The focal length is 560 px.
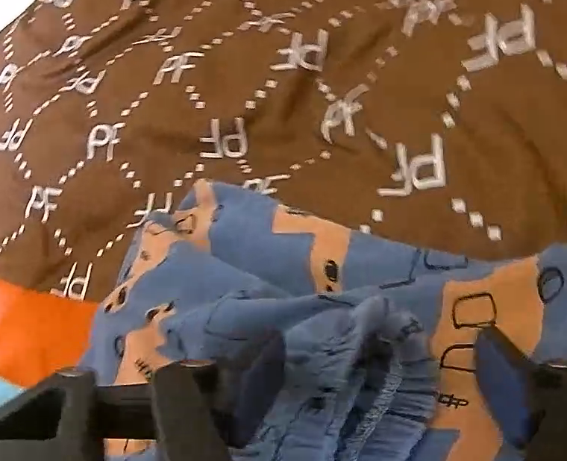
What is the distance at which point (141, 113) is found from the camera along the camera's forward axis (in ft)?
1.233

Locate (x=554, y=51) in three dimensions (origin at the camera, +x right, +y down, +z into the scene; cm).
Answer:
(10.2, -6.9, 18.7)

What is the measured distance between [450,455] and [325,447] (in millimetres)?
33

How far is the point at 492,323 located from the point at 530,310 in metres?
0.013

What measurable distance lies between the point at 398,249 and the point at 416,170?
3.7 cm

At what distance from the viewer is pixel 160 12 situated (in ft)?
1.432

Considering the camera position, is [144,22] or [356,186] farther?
[144,22]

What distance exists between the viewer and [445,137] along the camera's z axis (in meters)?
0.220

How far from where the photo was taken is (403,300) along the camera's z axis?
18.7 centimetres

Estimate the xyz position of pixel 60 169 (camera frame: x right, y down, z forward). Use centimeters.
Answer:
(-16.9, -4.3, 39.4)

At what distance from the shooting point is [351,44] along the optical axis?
12.51 inches

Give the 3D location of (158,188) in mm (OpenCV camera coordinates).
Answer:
(-84, -27, 368)

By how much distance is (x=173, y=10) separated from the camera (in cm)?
43.0

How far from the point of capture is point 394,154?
0.787ft

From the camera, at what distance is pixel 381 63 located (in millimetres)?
279

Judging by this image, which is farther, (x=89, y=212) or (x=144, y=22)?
(x=144, y=22)

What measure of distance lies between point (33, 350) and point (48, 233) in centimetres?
9.0

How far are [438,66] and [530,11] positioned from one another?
0.049 metres

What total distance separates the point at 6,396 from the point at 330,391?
0.868 ft

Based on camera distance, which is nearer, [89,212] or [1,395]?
[1,395]

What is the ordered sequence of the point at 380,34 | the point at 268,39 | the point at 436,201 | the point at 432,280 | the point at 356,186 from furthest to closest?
the point at 268,39, the point at 380,34, the point at 356,186, the point at 436,201, the point at 432,280

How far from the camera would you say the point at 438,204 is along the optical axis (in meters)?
0.211

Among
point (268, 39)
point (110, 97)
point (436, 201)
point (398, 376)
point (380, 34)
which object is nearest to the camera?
point (398, 376)
